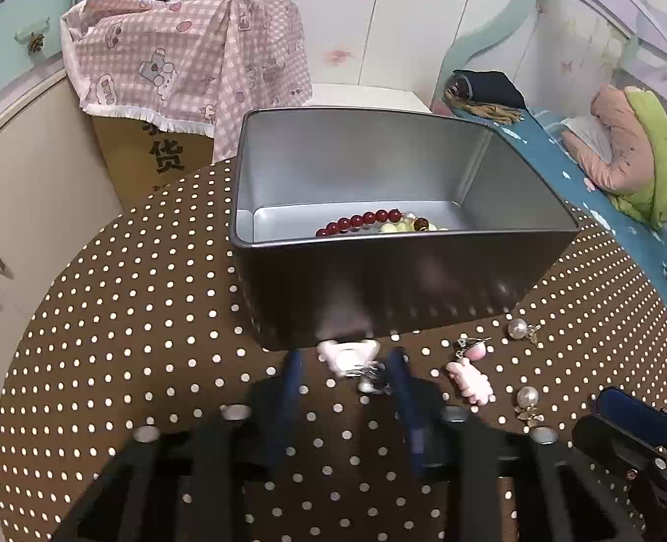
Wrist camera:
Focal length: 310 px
Query: Range to pixel (195,67)? Use mm.
Result: 476
Query: For this photo, is pixel (262,377) or pixel (125,267) closer to the camera?
Result: pixel (262,377)
Query: From where this photo was taken, how far away is pixel (561,416)? Use mm.
Result: 116
Query: At what distance from the camera does pixel (115,389) appear? Use mm.
Result: 110
Query: i need the depth for pixel (278,27)
Use mm.
Result: 728
Query: How far is pixel (339,61) from me, looking through this camera? Use mm.
Result: 1157
